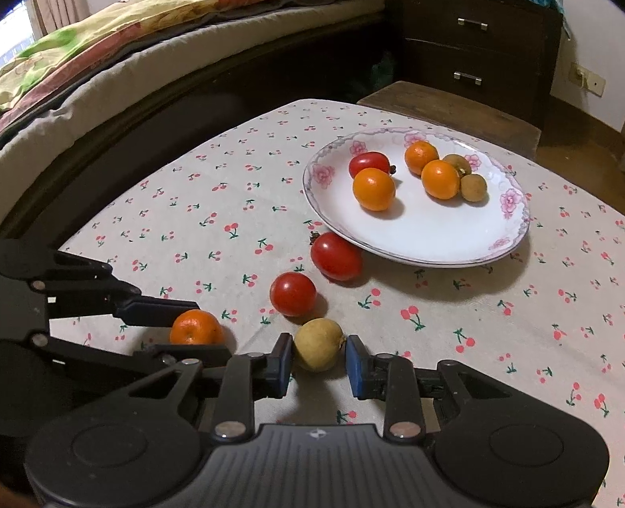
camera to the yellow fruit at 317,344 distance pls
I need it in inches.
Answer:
5.3 inches
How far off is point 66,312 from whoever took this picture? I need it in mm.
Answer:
119 millimeters
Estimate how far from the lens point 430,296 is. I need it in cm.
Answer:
18.8 centimeters
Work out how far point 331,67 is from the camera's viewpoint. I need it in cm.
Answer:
63.6 centimeters
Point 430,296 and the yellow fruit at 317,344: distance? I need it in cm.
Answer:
9.5 centimeters
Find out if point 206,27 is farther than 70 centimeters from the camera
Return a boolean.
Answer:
false
